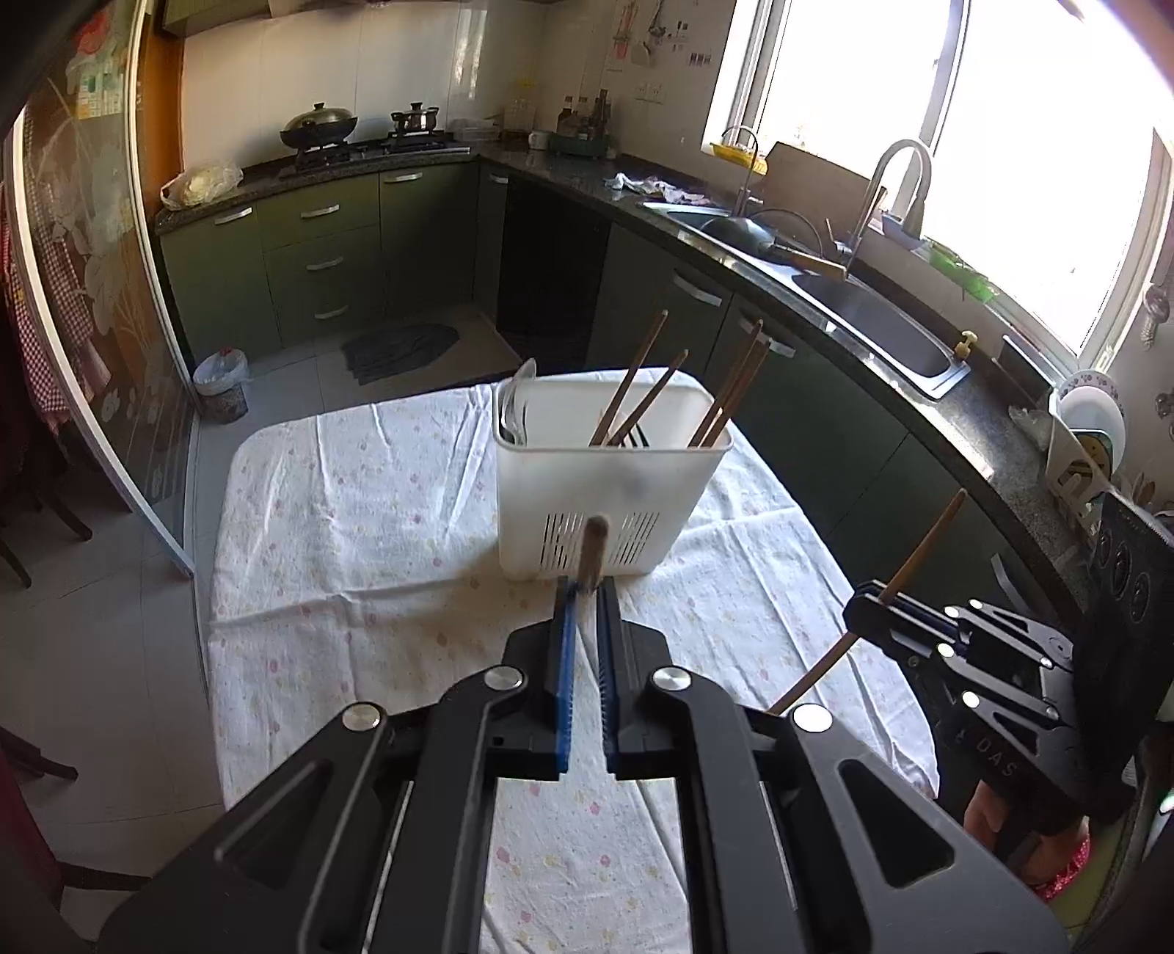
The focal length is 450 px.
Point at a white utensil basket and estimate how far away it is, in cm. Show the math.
Pixel: (556, 481)
Edges: (497, 480), (714, 470)
Size in pixels = sqrt((714 - 497)^2 + (480 - 470)^2) = 217 px
Physical size: about 13.4 cm
Depth = focal length * physical size / size in pixels = 450 * 13.4 / 217 = 27.8 cm
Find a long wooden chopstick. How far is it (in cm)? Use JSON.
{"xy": [894, 584], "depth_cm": 15.6}
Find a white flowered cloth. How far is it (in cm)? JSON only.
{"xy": [356, 581], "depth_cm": 33.3}
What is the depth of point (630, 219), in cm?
90.3
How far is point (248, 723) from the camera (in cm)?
23.2
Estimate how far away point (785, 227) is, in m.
1.00
